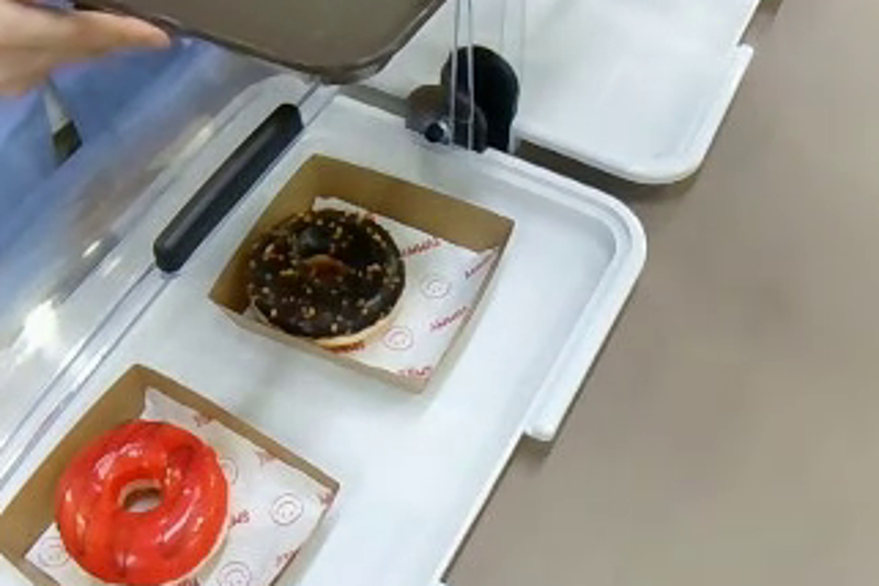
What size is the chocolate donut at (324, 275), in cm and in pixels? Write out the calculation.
True span ~ 9.1 cm
Edges: (247, 276), (403, 276)
Span in the image = 403 - 247 = 156 px
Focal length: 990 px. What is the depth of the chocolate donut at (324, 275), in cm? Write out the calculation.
Distance = focal length * true span / span in the image = 990 * 9.1 / 156 = 57.8 cm
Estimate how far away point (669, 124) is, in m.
0.691
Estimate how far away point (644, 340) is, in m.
0.599
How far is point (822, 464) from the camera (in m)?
0.563
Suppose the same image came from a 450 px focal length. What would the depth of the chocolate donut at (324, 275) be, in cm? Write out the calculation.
Distance = focal length * true span / span in the image = 450 * 9.1 / 156 = 26.2 cm
